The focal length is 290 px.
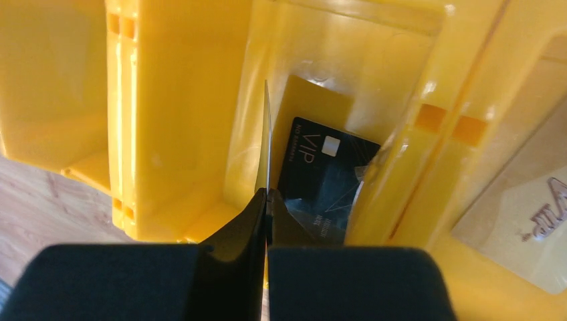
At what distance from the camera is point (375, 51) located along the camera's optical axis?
5.69 inches

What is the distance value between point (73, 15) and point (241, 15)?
4.73 inches

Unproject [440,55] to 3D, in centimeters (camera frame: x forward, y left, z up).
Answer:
(7.2, -4.1, 2.6)

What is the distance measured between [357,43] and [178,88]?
9.2cm

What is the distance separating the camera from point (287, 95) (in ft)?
0.565

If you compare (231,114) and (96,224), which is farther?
(96,224)

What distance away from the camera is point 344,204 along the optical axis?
0.176 metres

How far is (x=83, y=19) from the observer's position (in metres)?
0.194

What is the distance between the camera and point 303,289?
1.21 inches

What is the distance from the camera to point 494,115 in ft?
0.230

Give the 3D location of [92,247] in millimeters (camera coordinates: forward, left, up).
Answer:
(34, 23, -11)

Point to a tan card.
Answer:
[528,215]

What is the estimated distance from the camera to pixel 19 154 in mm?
197

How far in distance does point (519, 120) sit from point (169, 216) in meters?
0.184

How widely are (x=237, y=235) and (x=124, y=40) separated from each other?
3.52 inches

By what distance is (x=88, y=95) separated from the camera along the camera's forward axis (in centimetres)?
21.8

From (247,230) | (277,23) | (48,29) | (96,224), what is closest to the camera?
(247,230)
